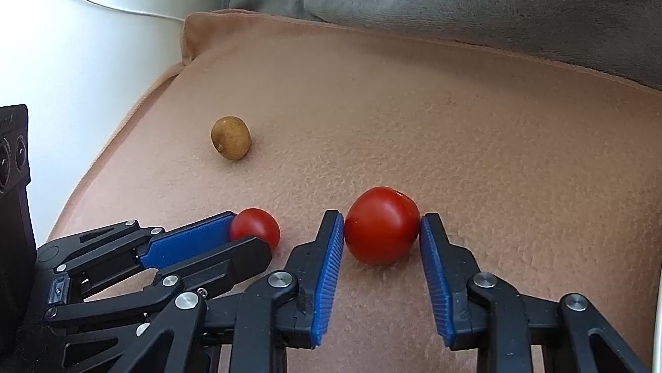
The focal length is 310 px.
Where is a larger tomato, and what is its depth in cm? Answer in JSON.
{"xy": [382, 225], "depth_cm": 11.5}
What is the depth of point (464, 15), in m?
0.163
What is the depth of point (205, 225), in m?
0.135
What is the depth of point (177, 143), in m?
0.224
